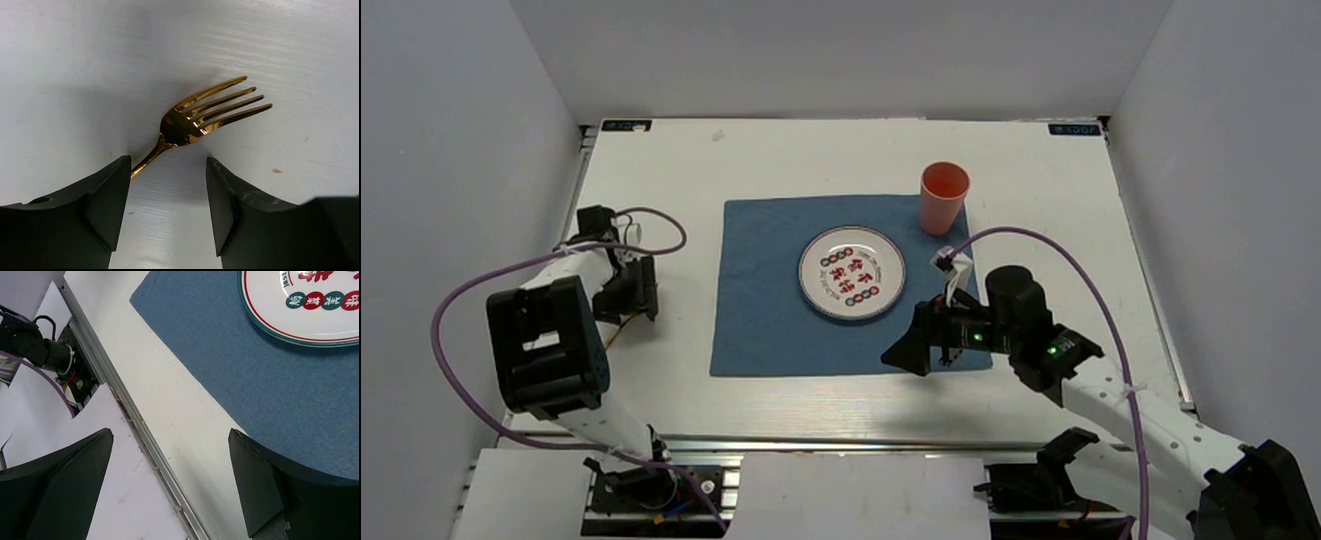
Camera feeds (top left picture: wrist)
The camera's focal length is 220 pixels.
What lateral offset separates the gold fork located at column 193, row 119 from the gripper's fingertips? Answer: Something like 16 millimeters to the right.
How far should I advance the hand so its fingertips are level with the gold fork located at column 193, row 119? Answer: Something like 8 millimeters.
